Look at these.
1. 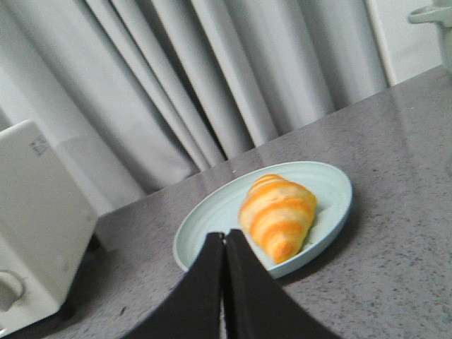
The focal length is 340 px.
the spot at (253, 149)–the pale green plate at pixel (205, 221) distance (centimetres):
22.9
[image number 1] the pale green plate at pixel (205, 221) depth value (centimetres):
44.1
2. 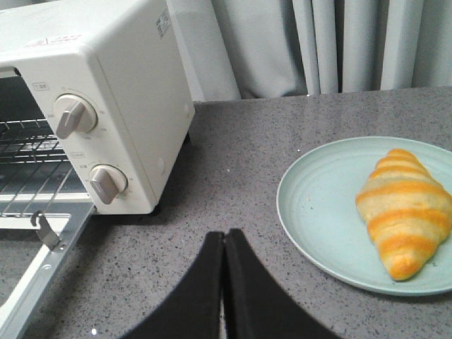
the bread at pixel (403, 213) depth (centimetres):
28.9
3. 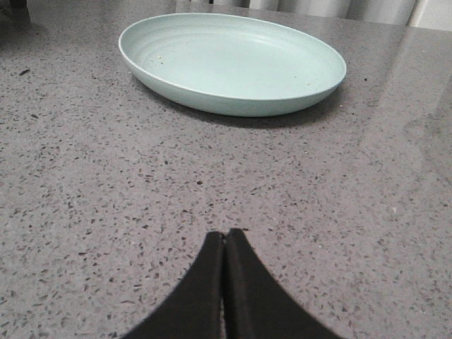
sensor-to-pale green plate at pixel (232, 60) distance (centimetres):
35.5
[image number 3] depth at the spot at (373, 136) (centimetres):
27.3
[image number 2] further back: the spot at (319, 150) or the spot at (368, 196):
spot at (319, 150)
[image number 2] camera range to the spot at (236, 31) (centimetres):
56.0
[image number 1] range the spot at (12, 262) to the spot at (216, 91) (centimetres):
39.1
